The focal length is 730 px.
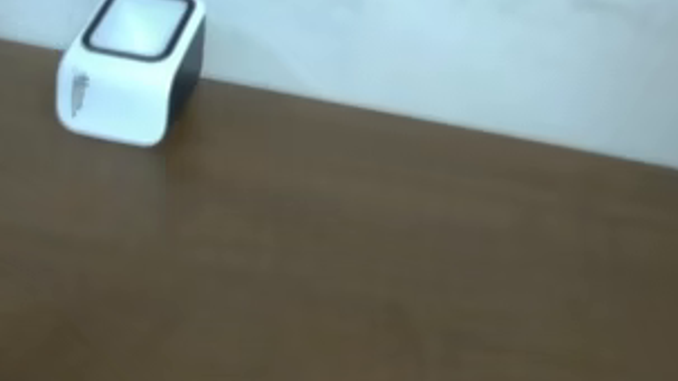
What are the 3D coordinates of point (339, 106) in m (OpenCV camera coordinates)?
(0.000, -0.079, 0.672)

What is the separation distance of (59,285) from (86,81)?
0.18m

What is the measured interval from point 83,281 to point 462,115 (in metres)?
0.37

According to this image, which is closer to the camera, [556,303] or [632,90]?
[556,303]

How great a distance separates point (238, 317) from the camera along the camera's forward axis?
1.423 feet

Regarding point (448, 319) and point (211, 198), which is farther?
point (211, 198)

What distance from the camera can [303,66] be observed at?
2.190 ft

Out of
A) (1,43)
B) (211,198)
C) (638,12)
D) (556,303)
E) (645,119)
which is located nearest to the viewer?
(556,303)

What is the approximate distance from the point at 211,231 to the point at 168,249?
0.110 ft

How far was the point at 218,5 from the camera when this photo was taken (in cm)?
64.8

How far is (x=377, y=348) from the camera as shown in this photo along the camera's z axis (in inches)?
16.79

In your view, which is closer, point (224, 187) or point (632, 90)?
point (224, 187)

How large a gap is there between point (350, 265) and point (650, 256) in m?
0.23

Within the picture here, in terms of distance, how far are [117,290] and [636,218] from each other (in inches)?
15.68

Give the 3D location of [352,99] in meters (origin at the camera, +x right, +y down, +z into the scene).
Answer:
(0.013, -0.086, 0.678)

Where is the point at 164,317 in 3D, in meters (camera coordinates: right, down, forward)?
(-0.100, 0.072, 0.423)

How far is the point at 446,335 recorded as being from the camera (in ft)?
1.46

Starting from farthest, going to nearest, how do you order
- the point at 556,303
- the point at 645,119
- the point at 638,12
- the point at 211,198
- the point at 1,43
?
the point at 1,43, the point at 645,119, the point at 638,12, the point at 211,198, the point at 556,303

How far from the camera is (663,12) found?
1.936ft

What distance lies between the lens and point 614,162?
658mm

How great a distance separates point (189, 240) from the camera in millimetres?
484

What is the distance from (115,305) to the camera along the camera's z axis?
427mm

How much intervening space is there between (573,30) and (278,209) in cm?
29.8
